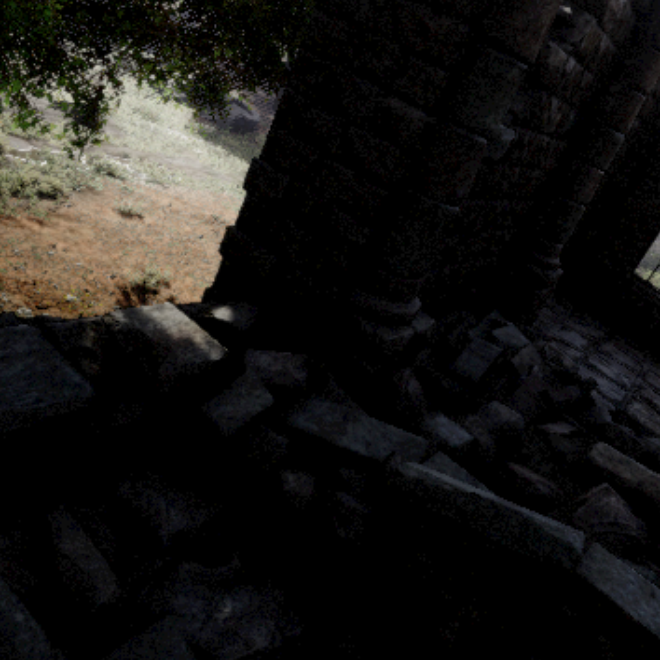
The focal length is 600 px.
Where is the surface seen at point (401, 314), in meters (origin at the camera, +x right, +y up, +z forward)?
(0.65, 0.15, 5.26)

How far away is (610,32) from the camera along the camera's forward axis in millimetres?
7236

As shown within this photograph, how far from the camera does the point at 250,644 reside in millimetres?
3686

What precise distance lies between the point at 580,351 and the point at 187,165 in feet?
31.8

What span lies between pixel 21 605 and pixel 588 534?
378cm

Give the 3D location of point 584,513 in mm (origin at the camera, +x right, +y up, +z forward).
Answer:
(2017, -1445, 4599)

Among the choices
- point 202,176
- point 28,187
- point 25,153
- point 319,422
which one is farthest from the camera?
point 202,176

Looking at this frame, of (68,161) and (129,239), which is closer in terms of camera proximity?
(129,239)

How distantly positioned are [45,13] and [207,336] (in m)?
2.52

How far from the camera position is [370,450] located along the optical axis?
4.32 metres

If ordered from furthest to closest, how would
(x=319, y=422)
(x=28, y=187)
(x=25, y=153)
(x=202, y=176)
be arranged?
(x=202, y=176) → (x=25, y=153) → (x=28, y=187) → (x=319, y=422)

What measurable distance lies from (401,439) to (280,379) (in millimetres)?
1032

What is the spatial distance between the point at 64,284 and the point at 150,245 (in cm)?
218

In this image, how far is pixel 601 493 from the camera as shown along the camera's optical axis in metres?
4.63

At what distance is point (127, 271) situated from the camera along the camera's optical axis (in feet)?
28.6

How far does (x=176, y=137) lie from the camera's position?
15.7 m

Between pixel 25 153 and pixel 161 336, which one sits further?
pixel 25 153

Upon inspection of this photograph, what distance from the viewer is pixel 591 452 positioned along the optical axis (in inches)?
212

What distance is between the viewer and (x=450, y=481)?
3465 mm

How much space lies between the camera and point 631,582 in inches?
125

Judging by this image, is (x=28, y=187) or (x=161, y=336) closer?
(x=161, y=336)

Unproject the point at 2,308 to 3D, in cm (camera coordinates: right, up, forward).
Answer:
(-352, 25, 688)

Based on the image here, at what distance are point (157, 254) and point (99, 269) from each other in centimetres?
126
